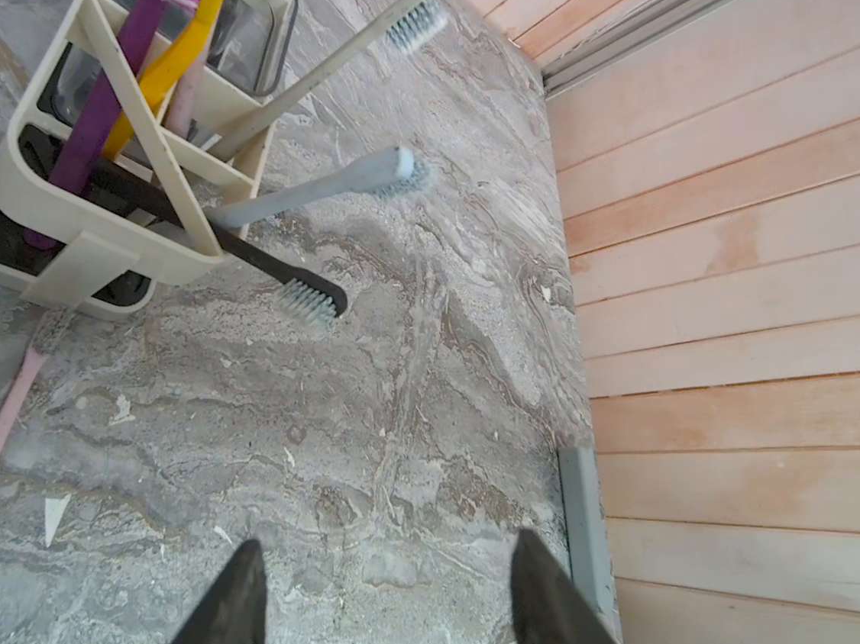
- How far is the yellow brush at (166, 69) from the end effector fingertips? Use millimeters.
- approx. 149mm
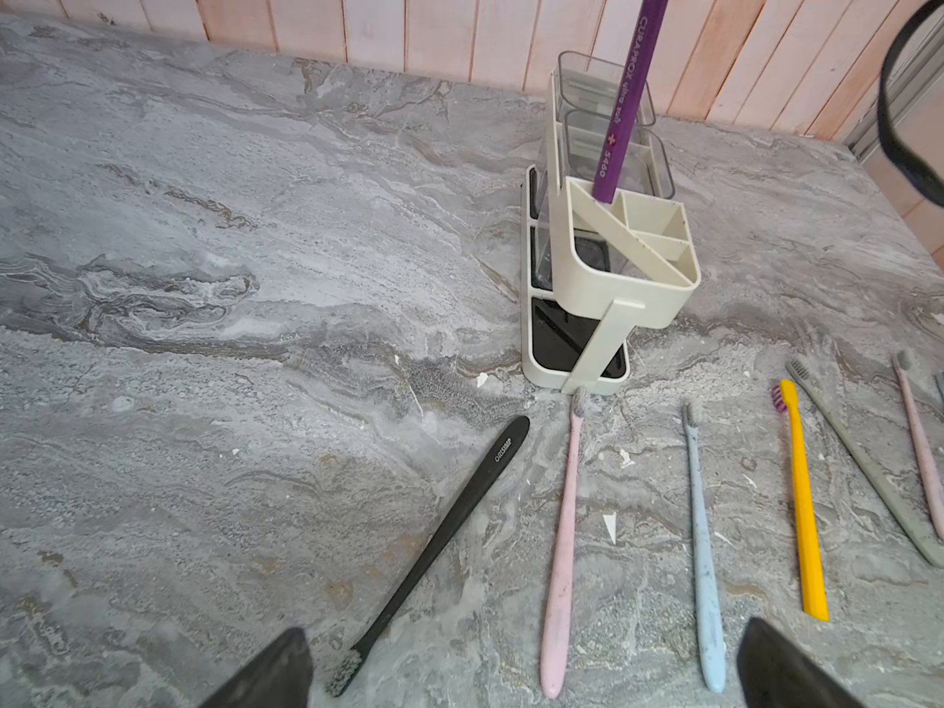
- How far is the yellow toothbrush at (786, 392) from the end effector fingertips? Use millimeters.
- approx. 352mm
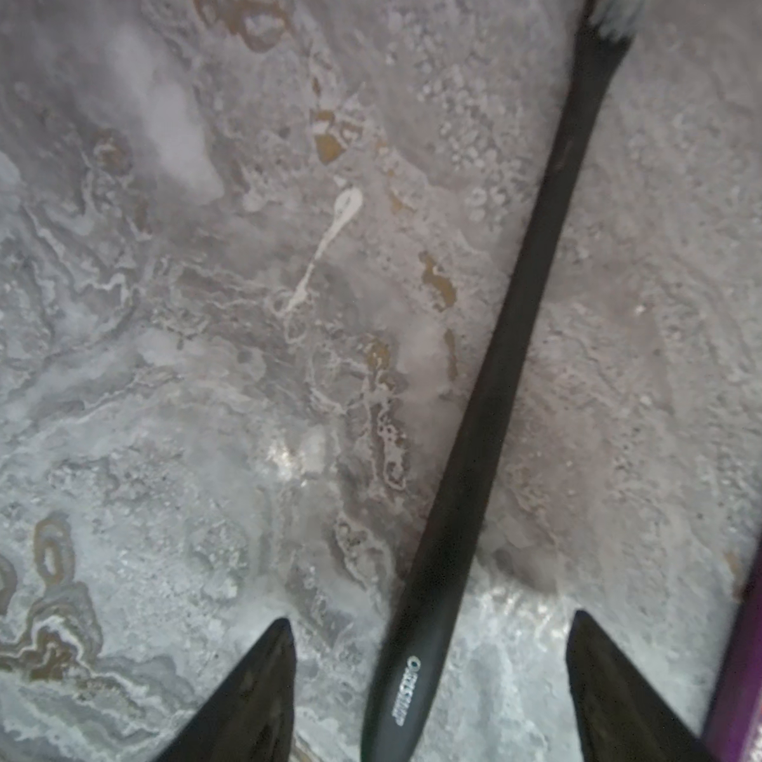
- How far is the black toothbrush at (414, 646) from the end effector fingertips? Use millimeters.
- approx. 12mm
